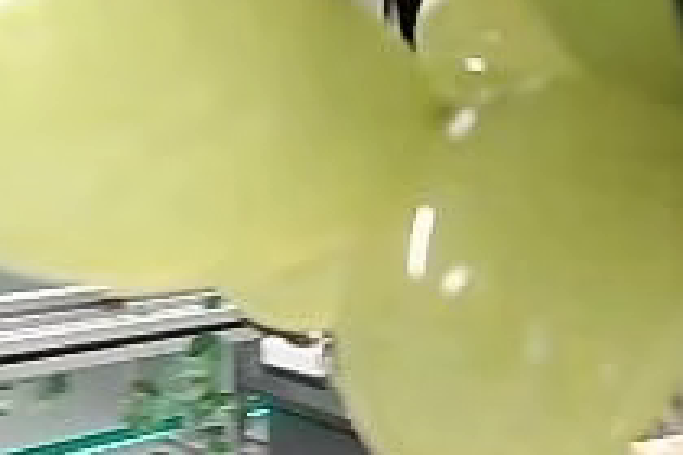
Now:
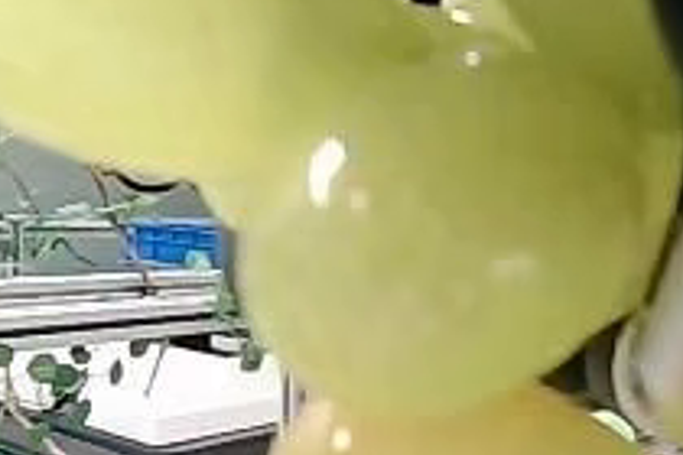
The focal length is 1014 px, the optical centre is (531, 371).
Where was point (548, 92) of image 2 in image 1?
moved
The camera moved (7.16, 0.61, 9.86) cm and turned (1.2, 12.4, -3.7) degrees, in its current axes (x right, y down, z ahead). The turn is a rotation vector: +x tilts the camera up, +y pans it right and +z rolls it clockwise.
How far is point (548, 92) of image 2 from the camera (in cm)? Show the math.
Same point in image 1: it moved, so can't triangulate
Depth by eye ≈ 7.6 cm
